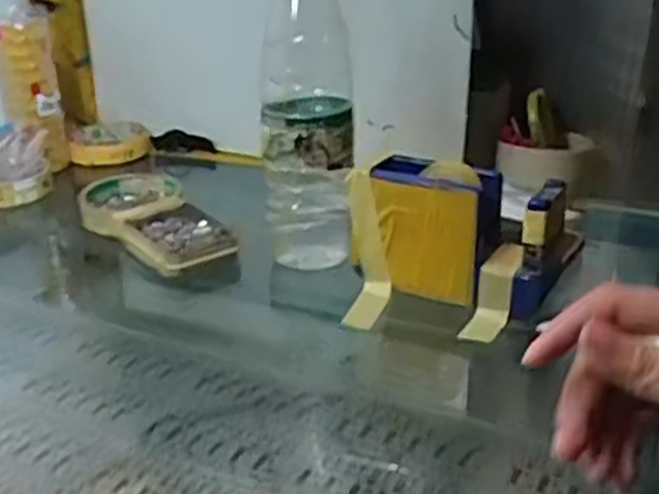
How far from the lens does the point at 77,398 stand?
45.3 cm

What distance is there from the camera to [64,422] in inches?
17.03

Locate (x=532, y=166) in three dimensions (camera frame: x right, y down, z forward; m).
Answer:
(0.185, -0.073, 0.755)

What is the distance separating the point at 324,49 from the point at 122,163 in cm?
34.6

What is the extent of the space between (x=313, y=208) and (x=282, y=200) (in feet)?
0.075

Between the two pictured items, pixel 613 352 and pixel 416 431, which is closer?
pixel 613 352

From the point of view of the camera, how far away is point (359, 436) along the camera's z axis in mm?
420

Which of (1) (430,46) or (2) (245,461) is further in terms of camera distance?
(1) (430,46)

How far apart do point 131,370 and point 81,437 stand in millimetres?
67

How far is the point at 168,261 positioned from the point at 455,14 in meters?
0.323

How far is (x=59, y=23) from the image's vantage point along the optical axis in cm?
87.1

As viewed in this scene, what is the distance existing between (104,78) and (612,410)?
0.793 metres

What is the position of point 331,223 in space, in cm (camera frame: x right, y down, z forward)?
(0.1, -1.7, 60.4)

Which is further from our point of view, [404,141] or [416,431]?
[404,141]

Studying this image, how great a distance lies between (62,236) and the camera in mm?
859

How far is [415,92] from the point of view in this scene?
89.9 centimetres

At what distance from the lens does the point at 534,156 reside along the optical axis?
73.8 centimetres

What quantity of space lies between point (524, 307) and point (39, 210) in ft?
1.601

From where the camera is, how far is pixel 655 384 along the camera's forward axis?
328 mm

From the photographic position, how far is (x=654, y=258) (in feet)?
2.028

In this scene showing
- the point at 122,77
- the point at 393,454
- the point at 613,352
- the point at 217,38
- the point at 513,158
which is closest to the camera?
the point at 613,352

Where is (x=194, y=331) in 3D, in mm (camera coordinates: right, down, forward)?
(-152, 95, 921)

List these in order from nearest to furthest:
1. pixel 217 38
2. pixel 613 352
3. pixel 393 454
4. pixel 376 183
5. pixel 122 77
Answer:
pixel 613 352
pixel 393 454
pixel 376 183
pixel 217 38
pixel 122 77
